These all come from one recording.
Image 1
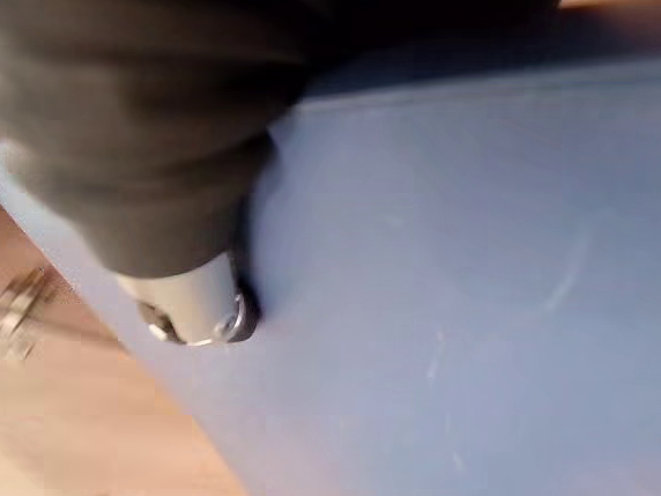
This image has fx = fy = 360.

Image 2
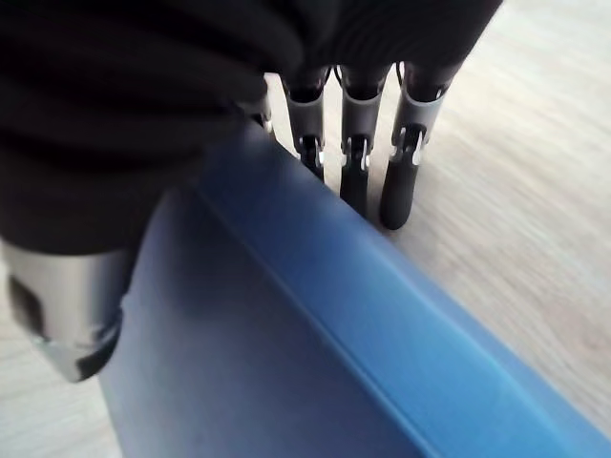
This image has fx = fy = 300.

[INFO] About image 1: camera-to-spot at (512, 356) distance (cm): 7.1
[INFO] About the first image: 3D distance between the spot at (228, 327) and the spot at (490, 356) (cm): 6.6
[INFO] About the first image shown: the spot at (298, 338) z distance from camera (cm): 10.2
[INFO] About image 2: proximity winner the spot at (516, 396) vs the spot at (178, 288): spot at (516, 396)
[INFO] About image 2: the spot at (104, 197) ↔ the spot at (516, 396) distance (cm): 9.7
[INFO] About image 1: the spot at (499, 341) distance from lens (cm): 7.0
